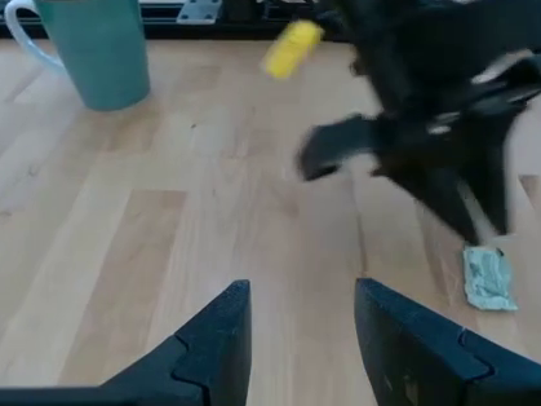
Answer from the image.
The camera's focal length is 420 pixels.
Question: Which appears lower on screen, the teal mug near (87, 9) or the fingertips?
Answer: the fingertips

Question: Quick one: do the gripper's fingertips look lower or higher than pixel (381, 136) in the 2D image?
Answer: lower

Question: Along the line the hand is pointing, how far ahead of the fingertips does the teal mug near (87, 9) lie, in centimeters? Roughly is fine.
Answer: 30 centimeters

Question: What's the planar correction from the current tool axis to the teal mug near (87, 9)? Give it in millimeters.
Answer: 163 millimeters to the left, then 103 millimeters up

